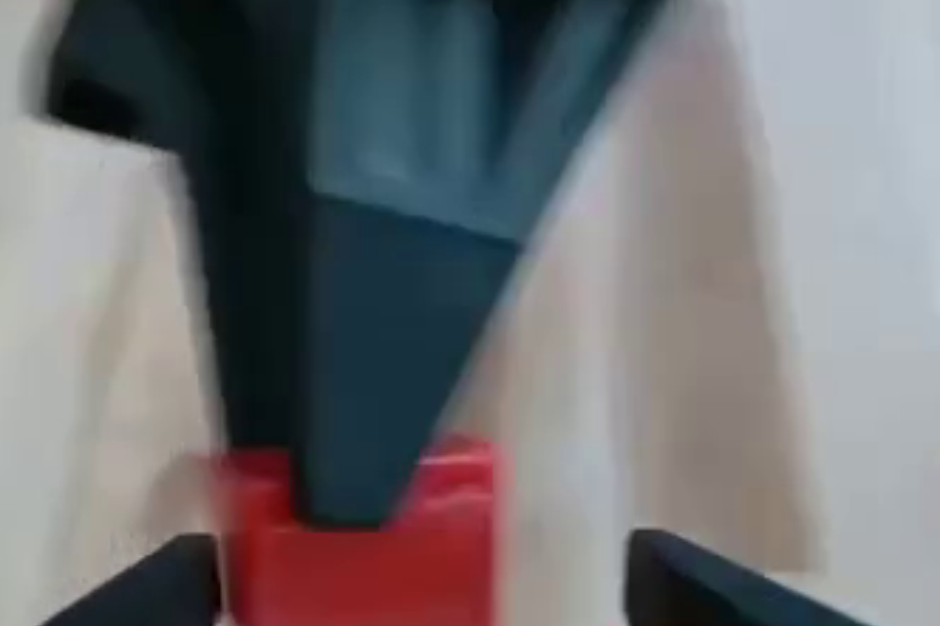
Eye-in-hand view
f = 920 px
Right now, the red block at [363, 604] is 0.4 in from the gripper tips.
